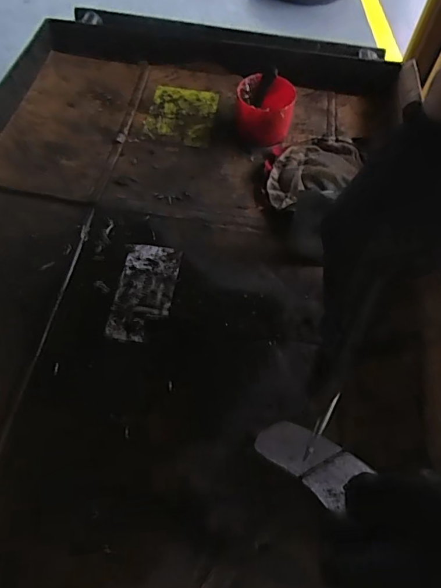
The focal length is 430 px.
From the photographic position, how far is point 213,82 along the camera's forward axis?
55.4 centimetres

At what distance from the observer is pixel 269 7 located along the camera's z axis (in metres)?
2.378

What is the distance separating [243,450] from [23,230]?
0.936 feet

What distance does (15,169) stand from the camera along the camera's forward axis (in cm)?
44.5

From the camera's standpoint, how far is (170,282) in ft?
1.279

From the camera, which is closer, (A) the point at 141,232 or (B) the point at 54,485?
(B) the point at 54,485

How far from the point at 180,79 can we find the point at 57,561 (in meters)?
0.534

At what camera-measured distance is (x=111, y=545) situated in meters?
0.281

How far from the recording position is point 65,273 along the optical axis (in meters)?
0.389

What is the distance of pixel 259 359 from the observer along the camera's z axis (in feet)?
1.149

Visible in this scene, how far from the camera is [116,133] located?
0.503 metres

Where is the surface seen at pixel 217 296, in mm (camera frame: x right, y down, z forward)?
(-2, 2, 382)

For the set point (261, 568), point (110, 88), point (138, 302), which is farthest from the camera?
point (110, 88)

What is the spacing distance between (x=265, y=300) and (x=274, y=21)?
2.620 meters

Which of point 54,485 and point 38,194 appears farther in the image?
point 38,194

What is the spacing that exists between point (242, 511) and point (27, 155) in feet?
1.341

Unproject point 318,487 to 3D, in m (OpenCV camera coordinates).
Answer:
(0.057, 0.113, 0.249)

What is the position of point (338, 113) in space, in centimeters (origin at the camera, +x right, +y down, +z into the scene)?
(14.9, -22.7, 53.6)

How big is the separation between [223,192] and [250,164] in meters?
0.056

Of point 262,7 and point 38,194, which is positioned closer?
point 38,194

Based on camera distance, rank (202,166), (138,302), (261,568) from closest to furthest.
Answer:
1. (261,568)
2. (138,302)
3. (202,166)

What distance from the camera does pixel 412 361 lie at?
0.338 meters

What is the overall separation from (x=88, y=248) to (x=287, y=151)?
245mm
